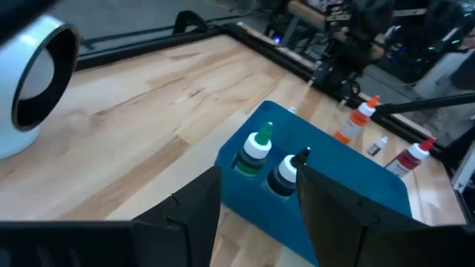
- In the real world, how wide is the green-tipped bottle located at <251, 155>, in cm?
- Somewhere near 2.7 cm.
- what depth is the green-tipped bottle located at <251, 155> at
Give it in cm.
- Estimated at 25.6 cm.
